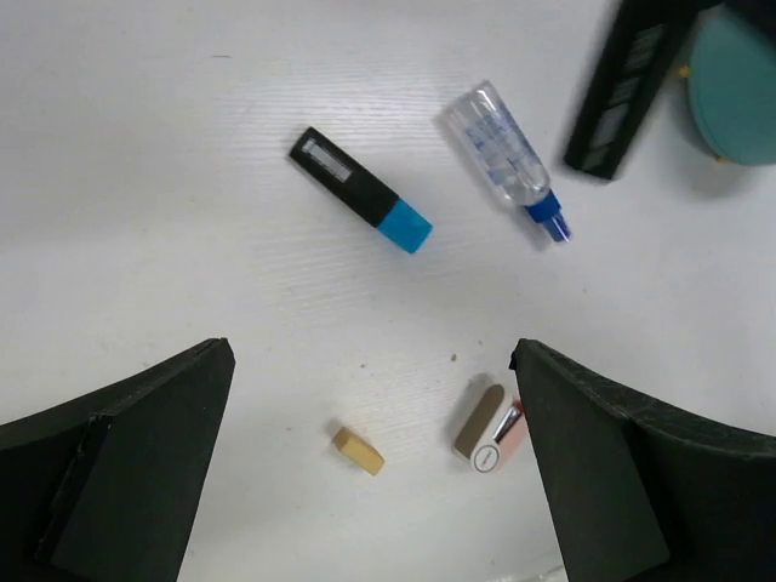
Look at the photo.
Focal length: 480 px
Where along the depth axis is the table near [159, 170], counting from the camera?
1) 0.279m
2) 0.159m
1

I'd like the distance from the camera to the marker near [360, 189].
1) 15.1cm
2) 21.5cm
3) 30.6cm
3

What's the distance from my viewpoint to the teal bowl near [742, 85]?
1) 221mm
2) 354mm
2

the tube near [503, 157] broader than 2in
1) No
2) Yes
1

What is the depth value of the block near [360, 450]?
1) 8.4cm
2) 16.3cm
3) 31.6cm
3

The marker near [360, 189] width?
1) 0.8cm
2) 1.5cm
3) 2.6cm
3

